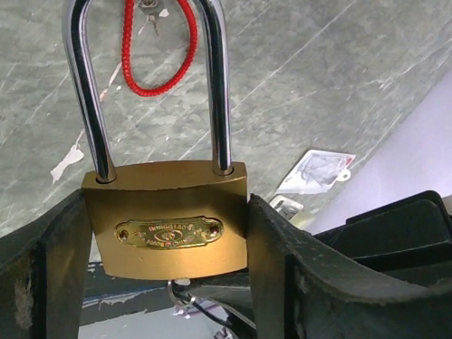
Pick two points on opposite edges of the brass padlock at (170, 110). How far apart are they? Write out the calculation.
True size ≈ 4.5 cm
Opposite edges: (84, 121), (229, 103)
Size in the image = sqrt((229 - 84)^2 + (121 - 103)^2) = 146 px
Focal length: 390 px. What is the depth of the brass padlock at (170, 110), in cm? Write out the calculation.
Depth = focal length * true size / size in the image = 390 * 4.5 / 146 = 12.0 cm
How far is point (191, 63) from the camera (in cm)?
30.7
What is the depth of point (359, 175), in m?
0.79
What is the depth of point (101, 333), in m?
0.53
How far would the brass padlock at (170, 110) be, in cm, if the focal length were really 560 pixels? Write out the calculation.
Depth = focal length * true size / size in the image = 560 * 4.5 / 146 = 17.3 cm
